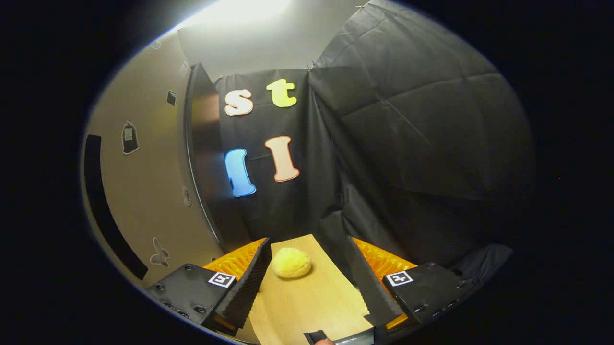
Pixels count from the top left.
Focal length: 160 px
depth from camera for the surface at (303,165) Somewhere near 91.6 centimeters.
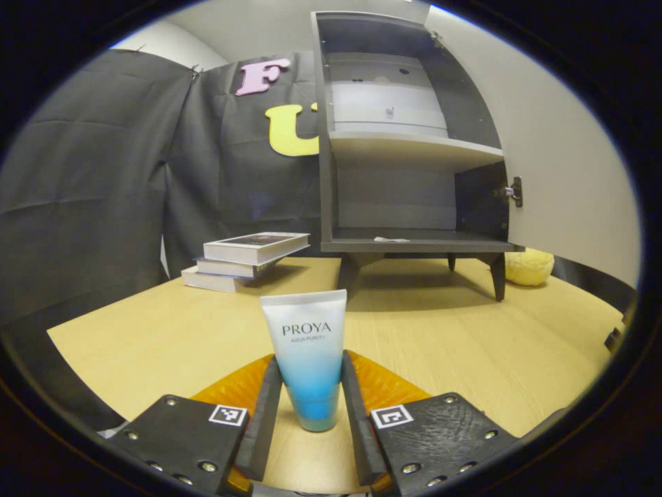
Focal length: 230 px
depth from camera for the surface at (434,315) Somewhere near 36.0 centimeters.
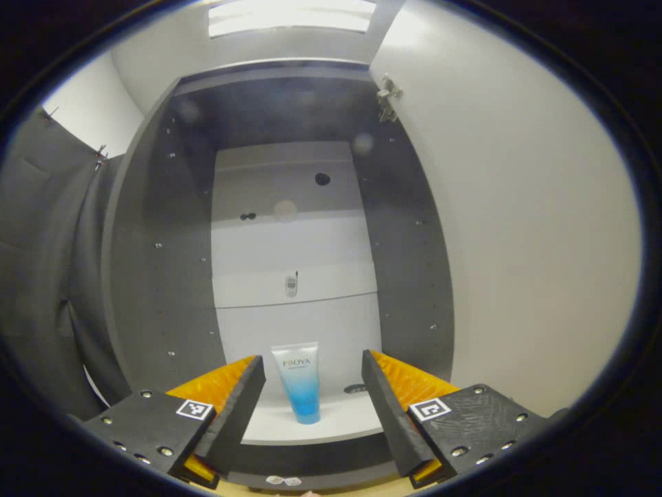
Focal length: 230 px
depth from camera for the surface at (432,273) Somewhere near 27.4 centimeters.
